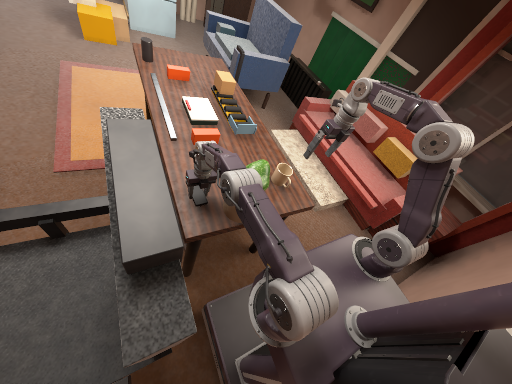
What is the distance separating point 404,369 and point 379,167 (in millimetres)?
2540

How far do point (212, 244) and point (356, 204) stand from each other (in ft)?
5.362

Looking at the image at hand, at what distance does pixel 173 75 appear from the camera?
1.367m

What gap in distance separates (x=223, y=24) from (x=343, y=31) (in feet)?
5.922

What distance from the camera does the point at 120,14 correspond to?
2825 mm

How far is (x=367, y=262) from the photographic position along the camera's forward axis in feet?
1.984

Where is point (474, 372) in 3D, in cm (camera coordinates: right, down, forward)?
(32.4, 26.8, 30.3)

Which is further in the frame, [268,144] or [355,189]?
[355,189]

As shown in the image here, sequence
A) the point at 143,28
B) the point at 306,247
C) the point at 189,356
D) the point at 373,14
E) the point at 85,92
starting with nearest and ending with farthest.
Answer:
the point at 189,356, the point at 306,247, the point at 85,92, the point at 373,14, the point at 143,28

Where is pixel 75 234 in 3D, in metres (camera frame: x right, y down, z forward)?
(-0.729, 0.172, 0.823)

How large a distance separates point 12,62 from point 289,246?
3311mm

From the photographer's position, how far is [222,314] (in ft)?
3.767

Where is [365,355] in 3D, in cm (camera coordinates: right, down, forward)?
(24.1, 36.0, 44.9)

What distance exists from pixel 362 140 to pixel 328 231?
1401 millimetres

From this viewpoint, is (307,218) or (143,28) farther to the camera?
(143,28)

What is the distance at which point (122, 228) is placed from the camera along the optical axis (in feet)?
0.958

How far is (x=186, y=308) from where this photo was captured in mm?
303

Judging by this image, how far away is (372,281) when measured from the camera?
0.606 meters

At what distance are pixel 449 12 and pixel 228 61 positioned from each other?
7.813 feet

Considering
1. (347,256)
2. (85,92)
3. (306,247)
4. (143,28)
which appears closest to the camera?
(347,256)

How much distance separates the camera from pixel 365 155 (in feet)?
8.333

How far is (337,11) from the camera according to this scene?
3.276 meters
